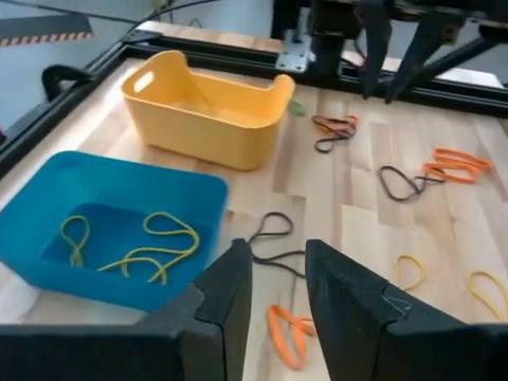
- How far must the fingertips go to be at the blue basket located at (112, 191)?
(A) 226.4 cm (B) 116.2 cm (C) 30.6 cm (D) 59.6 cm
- C
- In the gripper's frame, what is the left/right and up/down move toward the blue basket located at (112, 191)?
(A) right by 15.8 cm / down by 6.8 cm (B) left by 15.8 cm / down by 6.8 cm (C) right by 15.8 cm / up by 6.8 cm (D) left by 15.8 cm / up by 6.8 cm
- B
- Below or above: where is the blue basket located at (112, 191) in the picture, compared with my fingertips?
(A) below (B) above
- B
